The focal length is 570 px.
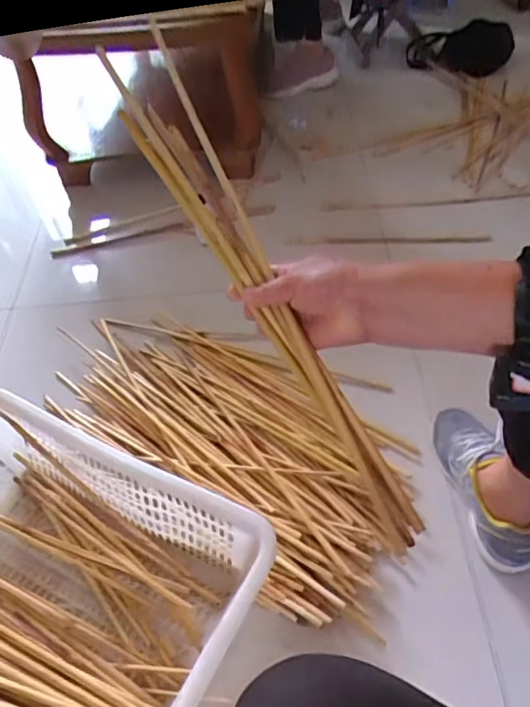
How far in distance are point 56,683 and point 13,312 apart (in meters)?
0.79

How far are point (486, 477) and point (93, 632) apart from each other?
0.55 meters

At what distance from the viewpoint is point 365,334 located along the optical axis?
439 mm

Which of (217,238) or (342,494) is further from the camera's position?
(342,494)

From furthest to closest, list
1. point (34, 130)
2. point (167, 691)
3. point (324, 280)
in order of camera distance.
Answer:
point (34, 130) > point (167, 691) > point (324, 280)

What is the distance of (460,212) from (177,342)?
0.74m

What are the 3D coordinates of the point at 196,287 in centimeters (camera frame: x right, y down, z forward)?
(-13.8, -13.3, 113.6)

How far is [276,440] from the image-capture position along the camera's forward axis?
0.91m

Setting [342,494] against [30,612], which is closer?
[30,612]

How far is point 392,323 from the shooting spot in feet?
1.40

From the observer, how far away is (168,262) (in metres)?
1.27

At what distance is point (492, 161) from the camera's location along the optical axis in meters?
1.43

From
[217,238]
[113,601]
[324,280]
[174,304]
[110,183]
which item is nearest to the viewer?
[324,280]

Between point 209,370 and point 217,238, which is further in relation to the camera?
point 209,370

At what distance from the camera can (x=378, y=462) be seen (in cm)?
44.9

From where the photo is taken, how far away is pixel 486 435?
2.791 feet

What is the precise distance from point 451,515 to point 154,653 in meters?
0.47

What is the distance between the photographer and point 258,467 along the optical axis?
0.87m

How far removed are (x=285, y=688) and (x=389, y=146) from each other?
1.54 meters

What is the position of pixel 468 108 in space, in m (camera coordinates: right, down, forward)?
(0.558, -0.672, 1.547)

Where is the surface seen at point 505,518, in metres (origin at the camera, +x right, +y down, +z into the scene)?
(0.310, 0.212, 0.728)

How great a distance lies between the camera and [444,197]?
1.30 metres

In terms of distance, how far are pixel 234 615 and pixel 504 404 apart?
15.65 inches
